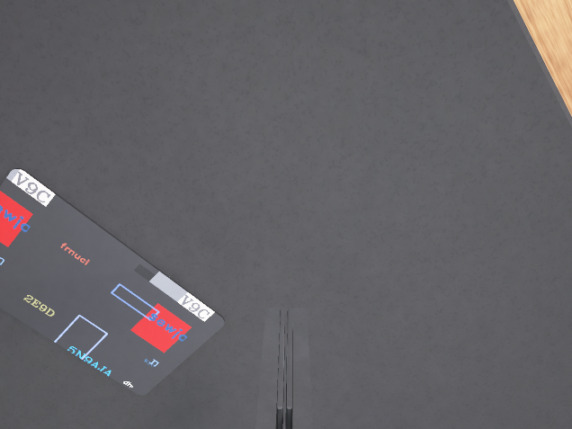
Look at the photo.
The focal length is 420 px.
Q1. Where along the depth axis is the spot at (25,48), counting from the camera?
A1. 11.7 centimetres

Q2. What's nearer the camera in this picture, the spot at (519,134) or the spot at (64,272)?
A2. The spot at (519,134)

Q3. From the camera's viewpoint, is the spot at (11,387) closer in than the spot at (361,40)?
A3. No

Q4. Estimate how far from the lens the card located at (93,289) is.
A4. 14.9 centimetres

